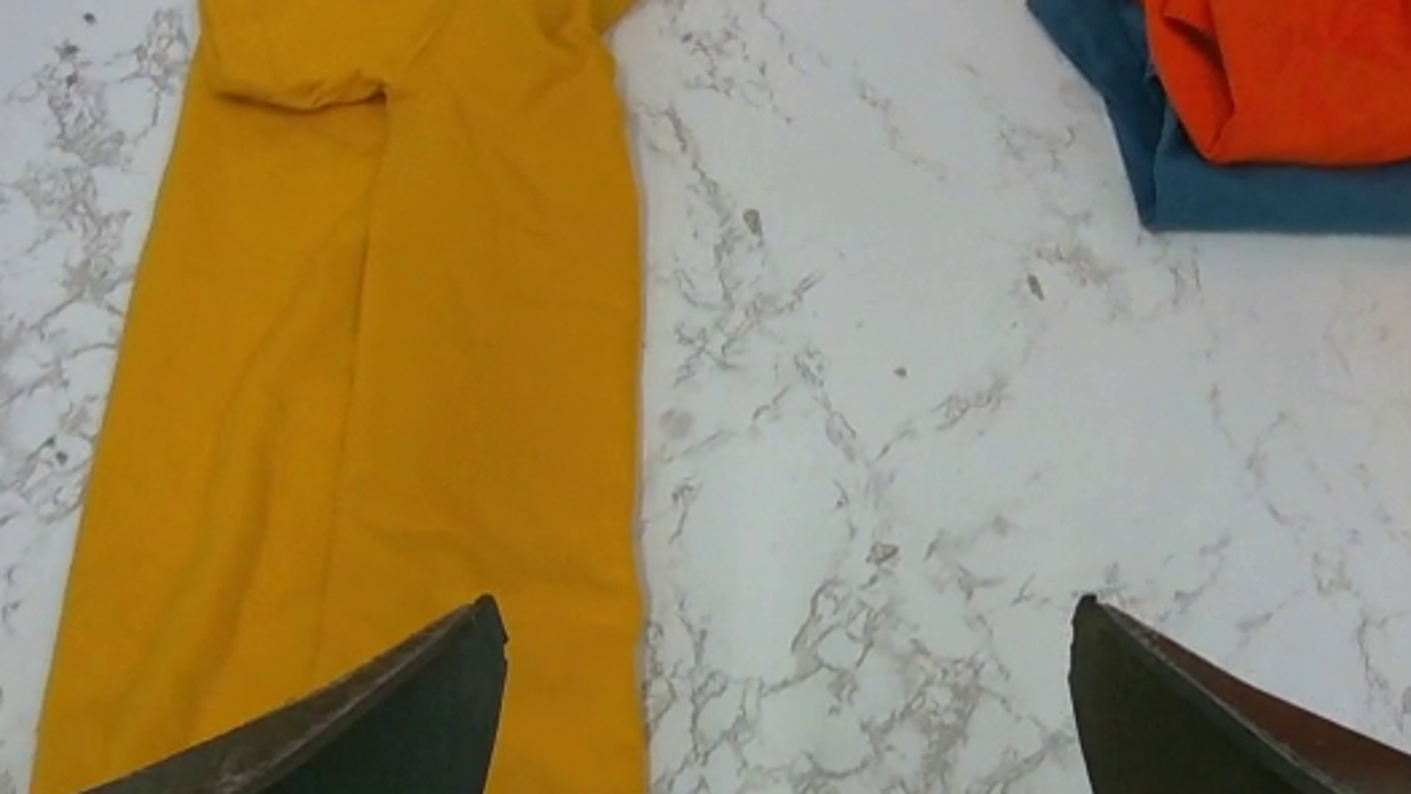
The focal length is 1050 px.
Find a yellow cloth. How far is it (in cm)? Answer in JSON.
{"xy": [368, 427], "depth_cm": 38.7}
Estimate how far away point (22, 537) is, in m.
0.364
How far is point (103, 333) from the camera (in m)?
0.400
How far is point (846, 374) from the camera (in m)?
0.437
